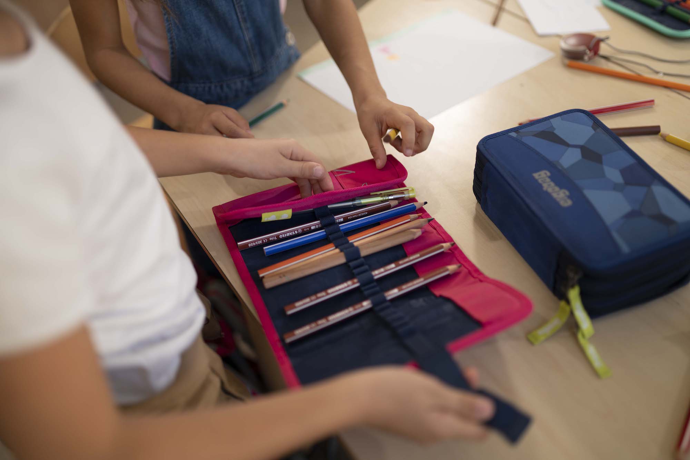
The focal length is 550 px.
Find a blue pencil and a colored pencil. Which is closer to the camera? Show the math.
Blue pencil: pixel (342, 227), depth ≈ 52.1 cm
Colored pencil: pixel (367, 303), depth ≈ 46.3 cm
Depths: 46.3 < 52.1
Closer to the camera: colored pencil
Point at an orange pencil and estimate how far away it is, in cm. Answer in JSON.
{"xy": [332, 247], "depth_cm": 50.2}
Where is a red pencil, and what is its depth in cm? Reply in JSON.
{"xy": [612, 109], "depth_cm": 64.0}
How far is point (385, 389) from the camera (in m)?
0.366
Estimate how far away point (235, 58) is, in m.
0.697
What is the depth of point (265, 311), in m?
0.474
